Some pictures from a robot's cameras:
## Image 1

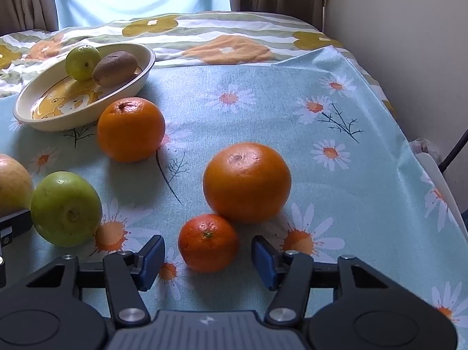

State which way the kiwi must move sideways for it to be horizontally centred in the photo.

Right

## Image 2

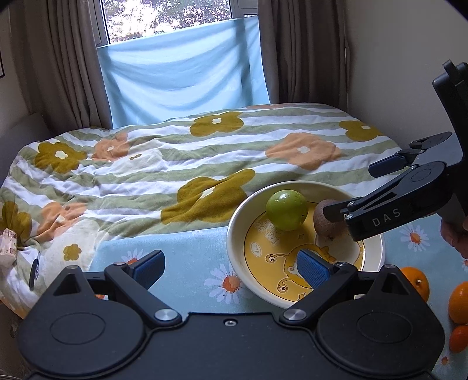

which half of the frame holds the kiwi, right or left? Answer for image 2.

Right

